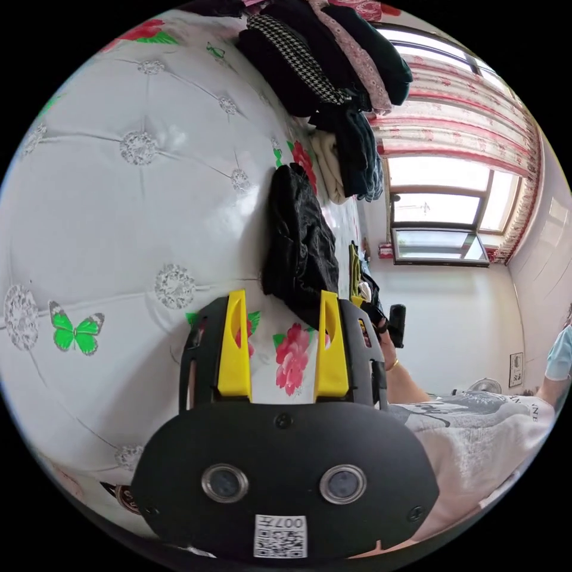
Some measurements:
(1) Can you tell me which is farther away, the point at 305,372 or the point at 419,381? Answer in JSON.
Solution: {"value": "point at 419,381"}
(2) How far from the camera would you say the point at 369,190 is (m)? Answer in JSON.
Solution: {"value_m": 0.46}
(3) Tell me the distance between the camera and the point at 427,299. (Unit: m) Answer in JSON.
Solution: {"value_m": 1.78}
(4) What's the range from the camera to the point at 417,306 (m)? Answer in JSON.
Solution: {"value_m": 1.81}
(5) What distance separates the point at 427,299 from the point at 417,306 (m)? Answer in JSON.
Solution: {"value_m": 0.18}
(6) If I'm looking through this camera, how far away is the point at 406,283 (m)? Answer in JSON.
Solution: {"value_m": 2.01}
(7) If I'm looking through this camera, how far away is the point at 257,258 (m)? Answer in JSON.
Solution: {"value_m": 0.20}
